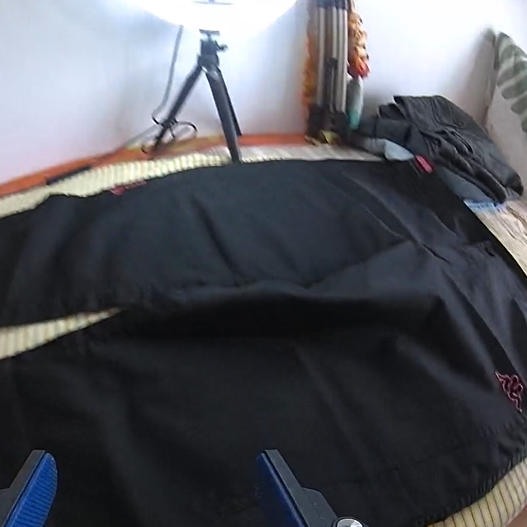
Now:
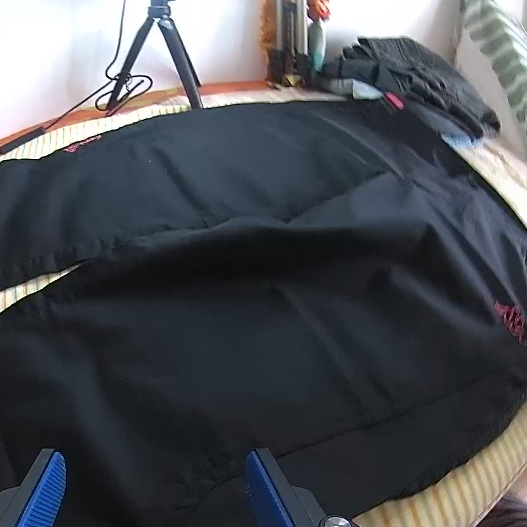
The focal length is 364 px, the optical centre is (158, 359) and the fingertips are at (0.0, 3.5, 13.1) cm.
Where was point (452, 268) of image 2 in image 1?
[456, 338]
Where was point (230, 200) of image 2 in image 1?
[259, 260]
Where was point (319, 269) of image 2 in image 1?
[332, 334]
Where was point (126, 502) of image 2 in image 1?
[141, 525]
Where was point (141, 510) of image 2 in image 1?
out of view
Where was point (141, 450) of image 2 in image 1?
[159, 482]
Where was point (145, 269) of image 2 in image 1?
[177, 320]
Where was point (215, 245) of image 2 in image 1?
[242, 305]
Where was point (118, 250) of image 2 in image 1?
[154, 300]
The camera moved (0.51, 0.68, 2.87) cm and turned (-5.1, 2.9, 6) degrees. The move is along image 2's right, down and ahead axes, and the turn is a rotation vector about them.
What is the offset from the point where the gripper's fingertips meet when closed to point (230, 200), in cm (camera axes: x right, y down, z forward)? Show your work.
In image 1: (259, 260)
Lens distortion: too large to triangulate
Depth by eye ≈ 27.4 cm
Right of the camera ≈ 5.9 cm
Down from the camera ≈ -13.1 cm
Offset = (right, down, depth) - fingertips = (5.9, -13.1, 27.4) - (0.0, 3.5, 13.1) = (5.9, -16.6, 14.3) cm
Would closing now pinch that exact spot? no
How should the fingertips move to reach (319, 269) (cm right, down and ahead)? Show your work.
In image 1: (332, 334)
Lens distortion: too large to triangulate
Depth by eye ≈ 21.7 cm
Right of the camera ≈ 10.5 cm
Down from the camera ≈ -5.9 cm
Offset = (right, down, depth) - fingertips = (10.5, -5.9, 21.7) - (0.0, 3.5, 13.1) = (10.5, -9.4, 8.6) cm
Would closing now pinch that exact spot? no
